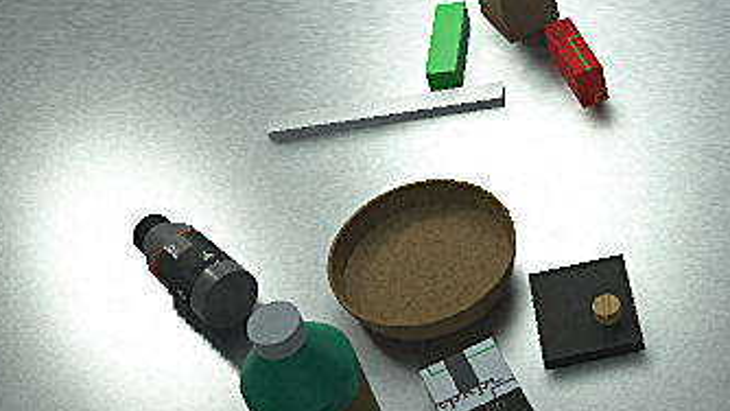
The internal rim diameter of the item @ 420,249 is 122 mm.
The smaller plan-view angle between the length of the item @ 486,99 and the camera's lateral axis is 5°.
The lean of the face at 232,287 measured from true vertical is 1°.
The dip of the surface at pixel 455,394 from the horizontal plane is 0°.
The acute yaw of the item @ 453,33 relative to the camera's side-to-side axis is 82°.
